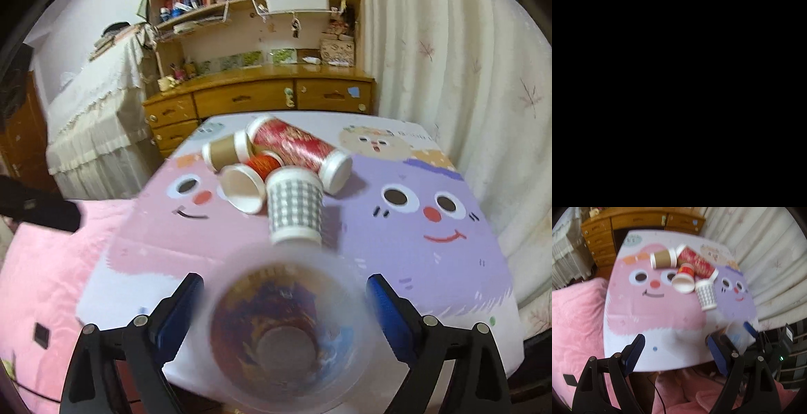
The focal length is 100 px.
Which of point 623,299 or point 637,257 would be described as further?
point 637,257

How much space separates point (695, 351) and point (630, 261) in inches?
15.98

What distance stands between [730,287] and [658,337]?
385 mm

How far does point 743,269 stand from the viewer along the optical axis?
1.674 feet

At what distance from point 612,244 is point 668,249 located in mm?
803

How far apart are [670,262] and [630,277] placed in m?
0.150

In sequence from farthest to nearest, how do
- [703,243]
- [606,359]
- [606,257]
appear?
[606,257] > [703,243] > [606,359]

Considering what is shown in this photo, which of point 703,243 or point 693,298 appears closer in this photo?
point 693,298

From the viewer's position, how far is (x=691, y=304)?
12.87 inches

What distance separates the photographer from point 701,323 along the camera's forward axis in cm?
31.4

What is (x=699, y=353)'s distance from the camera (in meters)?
0.279

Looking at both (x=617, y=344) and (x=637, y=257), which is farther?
(x=637, y=257)

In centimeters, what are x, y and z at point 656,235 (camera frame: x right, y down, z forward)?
(-11.9, -41.2, 42.8)

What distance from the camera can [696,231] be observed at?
2.522 ft

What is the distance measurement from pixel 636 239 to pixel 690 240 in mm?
310

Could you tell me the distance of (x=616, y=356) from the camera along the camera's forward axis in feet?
0.230

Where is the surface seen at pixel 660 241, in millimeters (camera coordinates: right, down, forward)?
(-87, -345, 411)

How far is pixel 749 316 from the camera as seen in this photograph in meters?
0.390

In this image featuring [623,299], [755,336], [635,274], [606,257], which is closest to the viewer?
[755,336]

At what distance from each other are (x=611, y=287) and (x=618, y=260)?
134mm

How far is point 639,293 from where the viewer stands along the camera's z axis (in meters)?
0.295

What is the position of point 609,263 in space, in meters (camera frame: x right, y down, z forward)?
(-0.875, -0.582, 0.941)

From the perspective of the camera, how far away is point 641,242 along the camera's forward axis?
38.3 cm
